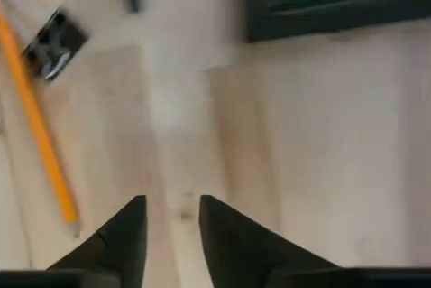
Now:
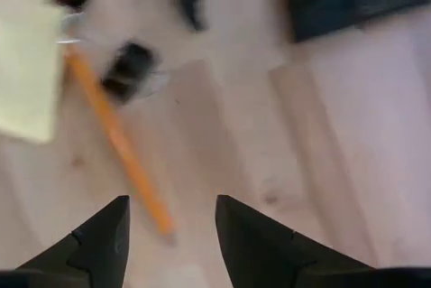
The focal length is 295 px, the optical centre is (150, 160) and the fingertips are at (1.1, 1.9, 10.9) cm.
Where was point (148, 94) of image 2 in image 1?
[71, 71]
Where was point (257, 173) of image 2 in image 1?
[174, 185]
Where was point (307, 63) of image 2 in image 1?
[255, 67]
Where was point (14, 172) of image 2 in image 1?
out of view
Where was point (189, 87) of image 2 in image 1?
[116, 72]
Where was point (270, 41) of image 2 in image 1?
[217, 37]
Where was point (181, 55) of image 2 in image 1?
[113, 35]
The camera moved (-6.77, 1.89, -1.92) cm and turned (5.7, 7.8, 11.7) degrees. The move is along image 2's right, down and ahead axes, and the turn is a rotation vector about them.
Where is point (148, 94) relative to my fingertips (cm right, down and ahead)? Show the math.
Match in image 1: (71, 71)
Lens distortion: small
With the camera's turn undone = (71, 71) rotated by (-5.7, -7.8, -11.7) degrees = (14, 121)
Parallax in x = 14 - 148 = -134 px
Pixels from centre = 14 - 150 = -136 px
Depth = (focal length * move right - pixels from centre * move ahead) / parallax = (295 * (-6.77) - (-136) * (-1.92)) / (-134) = (-1997.15 - 261.12) / (-134) = -2258.27 / (-134) = 16.9 cm
Right of the camera = (x - centre x) * depth / focal length = (148 - 150) * 16.9 / 295 = -0.1 cm
Down from the camera = (y - centre y) * depth / focal length = (94 - 160) * 16.9 / 295 = -3.8 cm
From the fingertips = (right, down, depth) - fingertips = (-0.1, -3.8, 16.9) - (1.1, 1.9, 10.9) = (-1.2, -5.7, 6.0) cm
Between the fingers? no
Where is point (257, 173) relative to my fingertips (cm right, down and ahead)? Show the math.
Match in image 1: (174, 185)
Lens distortion: small
With the camera's turn undone = (174, 185) rotated by (-5.7, -7.8, -11.7) degrees = (142, 213)
Parallax in x = 142 - 257 = -115 px
Pixels from centre = 142 - 150 = -8 px
Depth = (focal length * move right - pixels from centre * move ahead) / parallax = (295 * (-6.77) - (-8) * (-1.92)) / (-115) = (-1997.15 - 15.36) / (-115) = -2012.51 / (-115) = 17.5 cm
Right of the camera = (x - centre x) * depth / focal length = (257 - 150) * 17.5 / 295 = 6.3 cm
Down from the camera = (y - centre y) * depth / focal length = (173 - 160) * 17.5 / 295 = 0.8 cm
From the fingertips = (right, down, depth) - fingertips = (6.3, 0.8, 17.5) - (1.1, 1.9, 10.9) = (5.2, -1.1, 6.6) cm
Between the fingers? no
